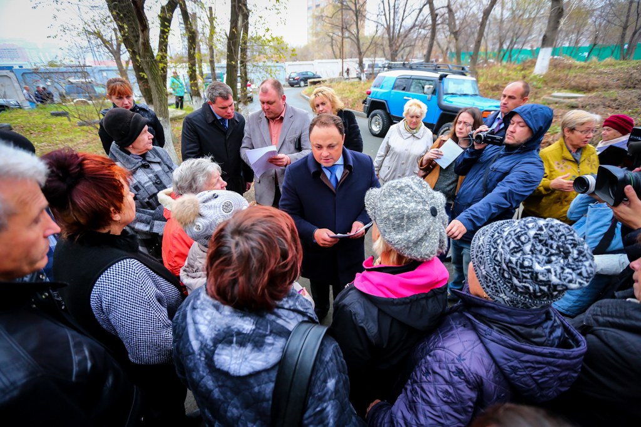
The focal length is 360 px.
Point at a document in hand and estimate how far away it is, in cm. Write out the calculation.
Position in the image: (353, 233)
Edge pixels: (330, 237), (373, 222)
Size in the image = √((373 - 330)² + (237 - 222)²) = 46 px
True size ≈ 20.8 cm
Distance = focal length · true size / size in the image = 360 · 20.8 / 46 = 162.8 cm
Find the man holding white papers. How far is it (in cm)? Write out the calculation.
Position in the image: (330, 209)
Edge pixels: (326, 315), (328, 113)
Size in the image = √((328 - 326)² + (315 - 113)²) = 202 px
True size ≈ 106.4 cm
Distance = focal length · true size / size in the image = 360 · 106.4 / 202 = 189.6 cm
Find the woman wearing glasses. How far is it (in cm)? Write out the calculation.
Position in the image: (448, 174)
Edge pixels: (439, 258), (463, 108)
Size in the image = √((463 - 439)² + (258 - 108)²) = 152 px
True size ≈ 108.3 cm
Distance = focal length · true size / size in the image = 360 · 108.3 / 152 = 256.5 cm
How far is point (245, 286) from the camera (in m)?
0.96
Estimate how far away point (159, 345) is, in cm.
126.7
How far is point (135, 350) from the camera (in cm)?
124.3
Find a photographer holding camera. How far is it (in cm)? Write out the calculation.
Position in the image: (496, 179)
Edge pixels: (450, 297), (536, 105)
Size in the image = √((536 - 450)² + (297 - 105)²) = 210 px
True size ≈ 113.8 cm
Distance = focal length · true size / size in the image = 360 · 113.8 / 210 = 195.1 cm
